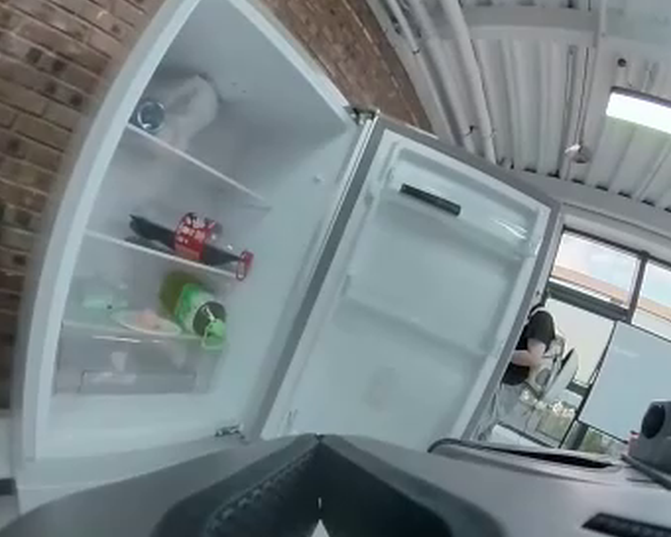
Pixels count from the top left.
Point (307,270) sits 632 millimeters from the camera.
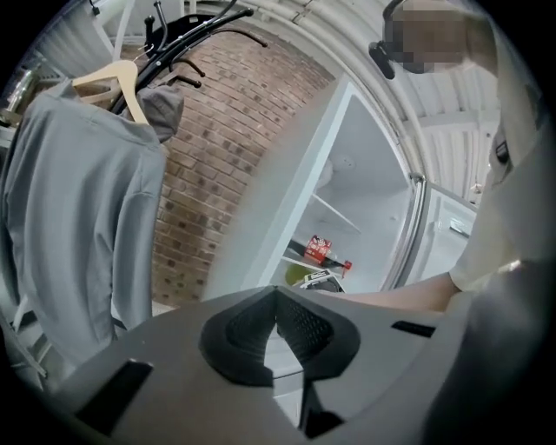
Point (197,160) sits 571 millimeters from the camera.
